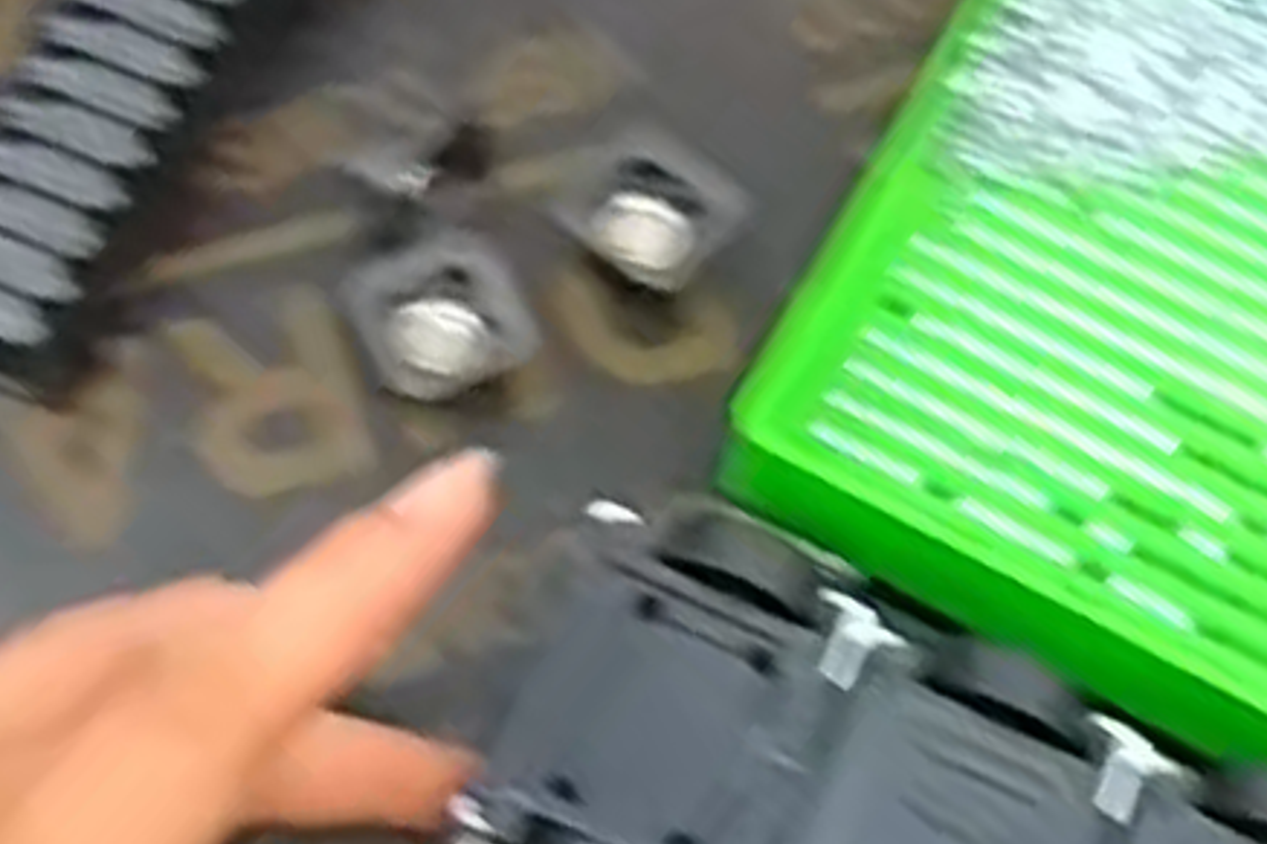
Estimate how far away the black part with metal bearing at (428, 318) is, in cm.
34.2
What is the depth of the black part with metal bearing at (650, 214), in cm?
35.2
